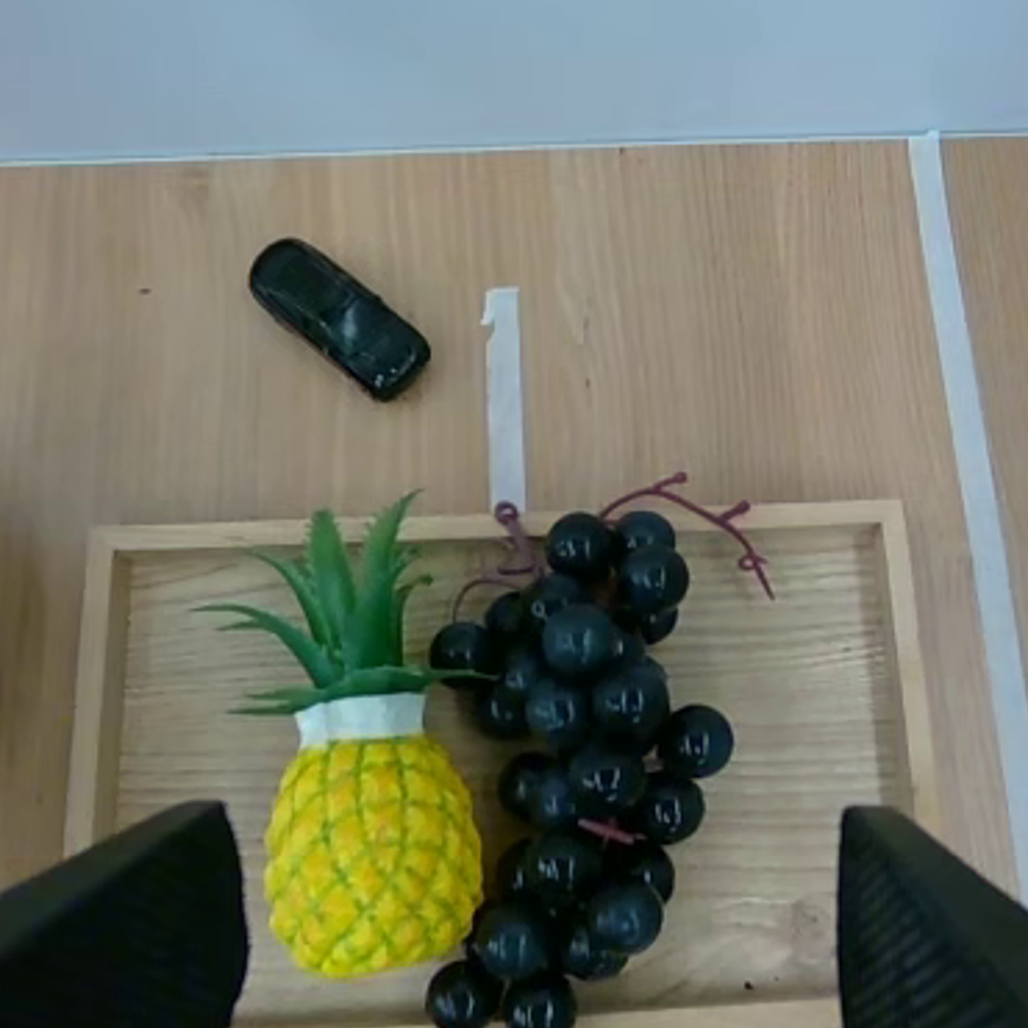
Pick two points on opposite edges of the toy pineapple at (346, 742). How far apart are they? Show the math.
Actual size ≈ 11.3 cm
Edge pixels: (308, 551), (391, 965)
Apparent size = √((391 - 308)² + (965 - 551)²) = 422 px
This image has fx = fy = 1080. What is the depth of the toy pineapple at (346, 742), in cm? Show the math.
Depth = focal length × actual size / apparent size = 1080 × 11.3 / 422 = 28.9 cm
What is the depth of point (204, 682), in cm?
34.4
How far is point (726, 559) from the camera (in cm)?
36.1
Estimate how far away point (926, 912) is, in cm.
8.8
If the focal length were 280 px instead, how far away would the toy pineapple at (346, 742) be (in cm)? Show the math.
Depth = focal length × actual size / apparent size = 280 × 11.3 / 422 = 7.5 cm
